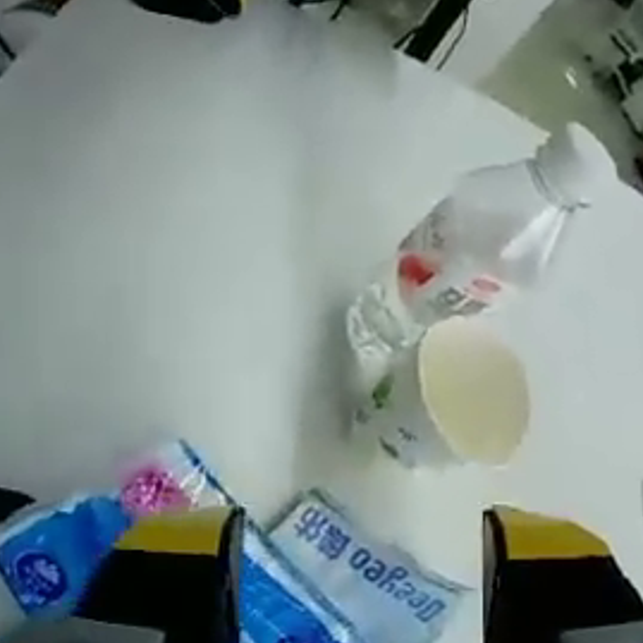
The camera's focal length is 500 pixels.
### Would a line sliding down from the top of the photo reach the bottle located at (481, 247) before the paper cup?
yes

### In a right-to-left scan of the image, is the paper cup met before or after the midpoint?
before

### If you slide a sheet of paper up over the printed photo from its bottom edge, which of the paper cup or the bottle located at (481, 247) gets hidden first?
the paper cup

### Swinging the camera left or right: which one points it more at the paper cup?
right

